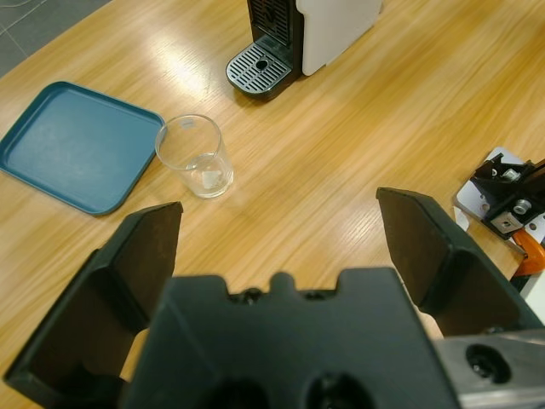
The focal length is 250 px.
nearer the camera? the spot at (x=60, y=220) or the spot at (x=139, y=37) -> the spot at (x=60, y=220)
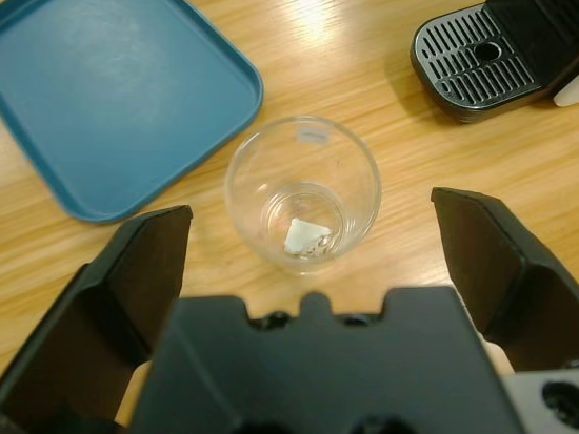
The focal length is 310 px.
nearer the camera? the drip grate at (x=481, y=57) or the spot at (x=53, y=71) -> the drip grate at (x=481, y=57)
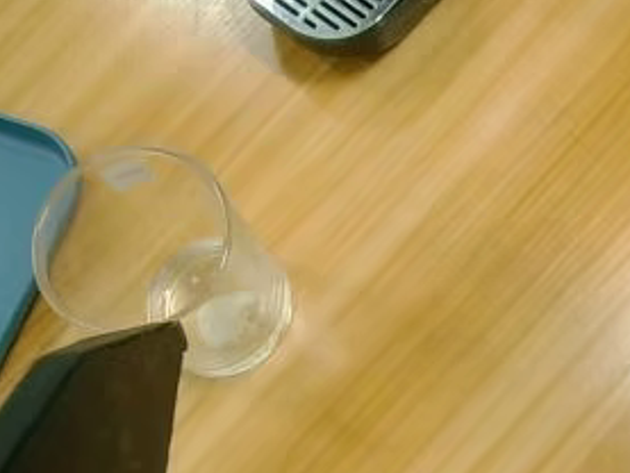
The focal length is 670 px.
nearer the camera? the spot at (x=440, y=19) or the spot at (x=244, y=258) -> the spot at (x=244, y=258)
